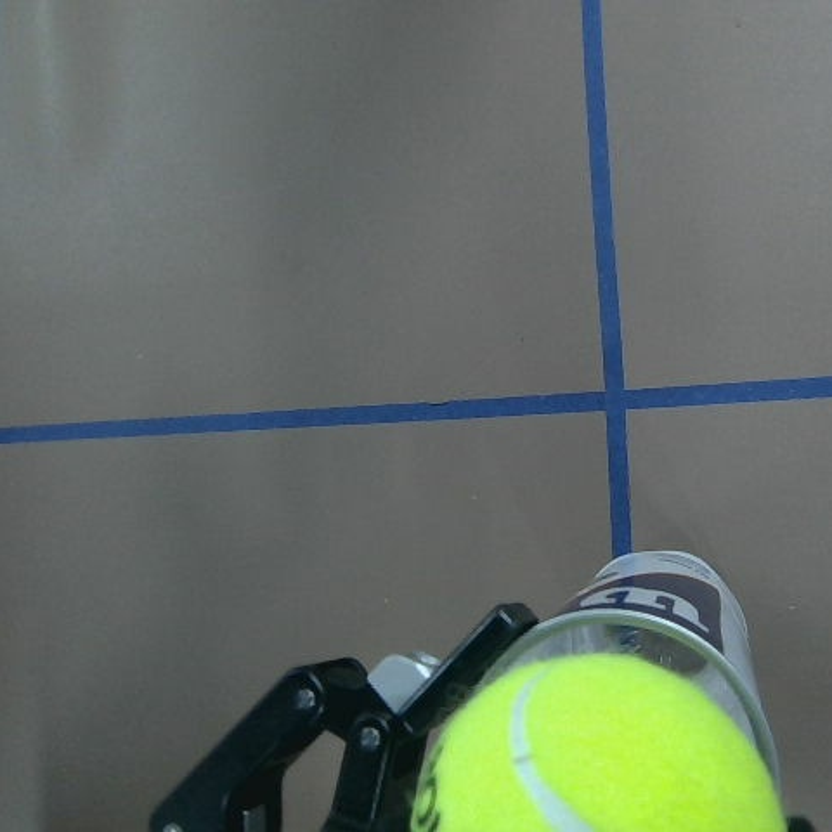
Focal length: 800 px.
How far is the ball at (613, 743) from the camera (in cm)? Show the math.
Actual size ≈ 5.1 cm
Endpoints: (437, 743), (749, 743)
Size in pixels = 749 - 437 = 312 px
Distance = focal length × actual size / size in pixels = 800 × 5.1 / 312 = 13.1 cm
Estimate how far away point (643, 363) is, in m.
0.402
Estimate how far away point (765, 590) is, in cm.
38.0
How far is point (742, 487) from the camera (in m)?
0.386
